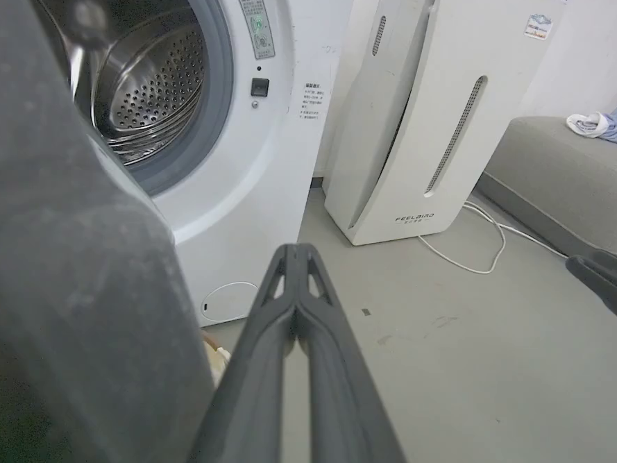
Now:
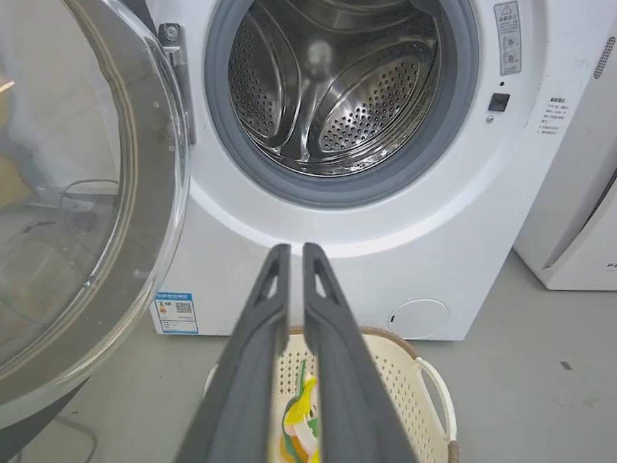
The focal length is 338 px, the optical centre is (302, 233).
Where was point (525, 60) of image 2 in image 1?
[277, 44]
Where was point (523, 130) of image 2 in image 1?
[287, 115]
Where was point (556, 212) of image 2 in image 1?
[354, 177]
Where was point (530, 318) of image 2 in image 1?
[340, 273]
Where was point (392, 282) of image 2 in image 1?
[194, 272]
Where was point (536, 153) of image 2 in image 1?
[304, 136]
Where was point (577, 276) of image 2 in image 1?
[375, 231]
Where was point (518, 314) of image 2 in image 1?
[330, 271]
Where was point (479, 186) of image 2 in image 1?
[258, 170]
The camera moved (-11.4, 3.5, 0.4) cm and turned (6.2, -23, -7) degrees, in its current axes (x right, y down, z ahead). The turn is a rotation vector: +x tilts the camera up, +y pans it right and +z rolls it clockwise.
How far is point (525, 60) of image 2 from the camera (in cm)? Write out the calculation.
Match in image 1: (277, 44)
Lens distortion: too large to triangulate
Estimated depth ~ 40.3 cm
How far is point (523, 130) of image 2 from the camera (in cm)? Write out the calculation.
Match in image 1: (287, 115)
Lens distortion: too large to triangulate
Estimated depth ~ 43.6 cm
